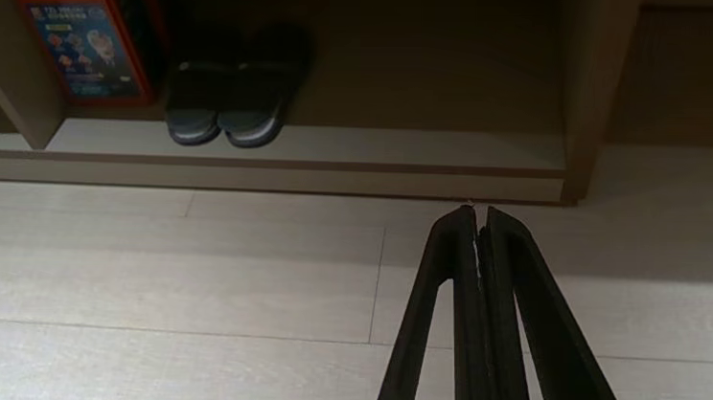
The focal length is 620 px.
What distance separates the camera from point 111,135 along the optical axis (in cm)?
100.0

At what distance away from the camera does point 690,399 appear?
2.301 feet

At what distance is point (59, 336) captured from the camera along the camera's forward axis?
861 mm

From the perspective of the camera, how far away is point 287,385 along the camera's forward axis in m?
0.779

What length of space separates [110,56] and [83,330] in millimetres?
401

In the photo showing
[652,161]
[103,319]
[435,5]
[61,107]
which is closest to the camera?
[103,319]

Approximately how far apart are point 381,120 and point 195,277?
360 millimetres

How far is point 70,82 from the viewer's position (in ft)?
3.338

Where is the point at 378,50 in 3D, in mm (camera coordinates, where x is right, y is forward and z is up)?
(40, 1082, 253)

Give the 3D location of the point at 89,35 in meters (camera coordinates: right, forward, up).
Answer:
(-0.377, 0.952, 0.232)

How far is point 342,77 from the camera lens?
1.043m

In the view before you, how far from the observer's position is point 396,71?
1.040m

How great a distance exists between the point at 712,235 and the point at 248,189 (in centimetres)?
70.0

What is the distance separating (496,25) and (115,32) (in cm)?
60.7

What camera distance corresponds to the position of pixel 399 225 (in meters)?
0.926

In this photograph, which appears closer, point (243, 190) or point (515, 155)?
point (515, 155)

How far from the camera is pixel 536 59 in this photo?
3.353ft

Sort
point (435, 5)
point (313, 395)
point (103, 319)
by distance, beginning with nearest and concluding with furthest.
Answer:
point (313, 395) < point (103, 319) < point (435, 5)

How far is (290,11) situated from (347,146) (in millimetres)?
369

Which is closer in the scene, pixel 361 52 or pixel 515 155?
pixel 515 155

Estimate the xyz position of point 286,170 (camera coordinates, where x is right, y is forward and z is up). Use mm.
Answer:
(-101, 948, 42)

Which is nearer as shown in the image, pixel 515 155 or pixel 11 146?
pixel 515 155
